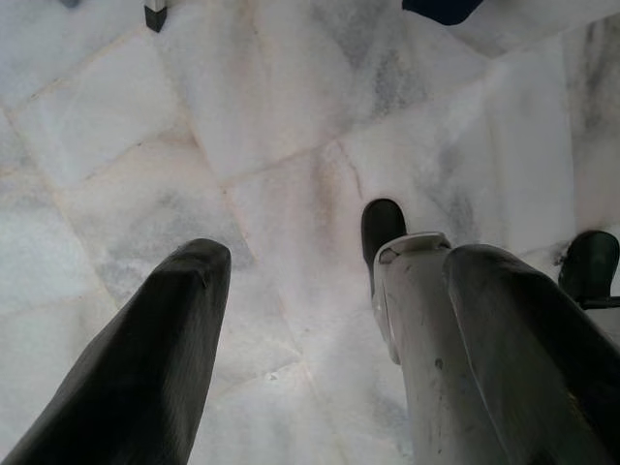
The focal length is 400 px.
<question>If I'm looking through this camera, how far away is the spot at (x=185, y=185)?</question>
<answer>Roughly 62.7 centimeters.</answer>
<question>Camera distance of the spot at (x=596, y=86)?</question>
<answer>Roughly 59.1 centimeters.</answer>
<question>How far is the spot at (x=596, y=86) from the spot at (x=185, y=185)?</question>
<answer>Roughly 65.5 centimeters.</answer>
<question>For this image, determine the depth of the spot at (x=69, y=24).</question>
<answer>Roughly 59.9 centimeters.</answer>
<question>How far back from the lens is the spot at (x=151, y=196)?</question>
<answer>Roughly 63.1 centimeters.</answer>
<question>How far is the spot at (x=305, y=121) from where the picture was taken?</question>
<answer>Roughly 60.9 centimeters.</answer>
<question>Measure how far the spot at (x=118, y=324) and the spot at (x=413, y=150) are from each other.</question>
<answer>Roughly 59.4 centimeters.</answer>
